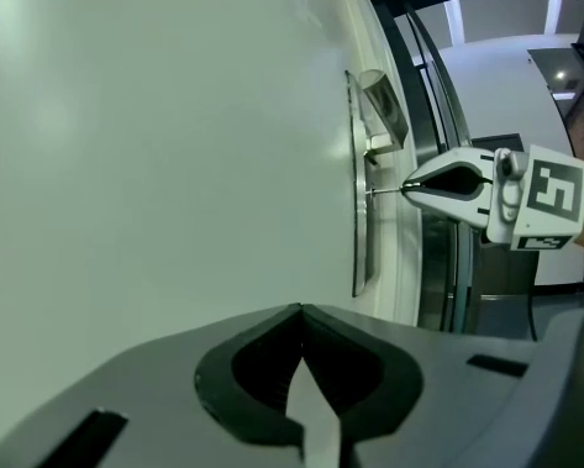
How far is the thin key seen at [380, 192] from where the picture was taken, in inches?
9.8 inches.
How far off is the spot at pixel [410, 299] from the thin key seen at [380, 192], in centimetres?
20.4 centimetres.
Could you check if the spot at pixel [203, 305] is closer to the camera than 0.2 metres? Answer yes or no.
Yes.
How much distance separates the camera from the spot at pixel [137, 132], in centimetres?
6.6 centimetres.
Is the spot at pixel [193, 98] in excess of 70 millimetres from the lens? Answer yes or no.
Yes.
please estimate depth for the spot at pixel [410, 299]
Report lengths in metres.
0.295 metres.
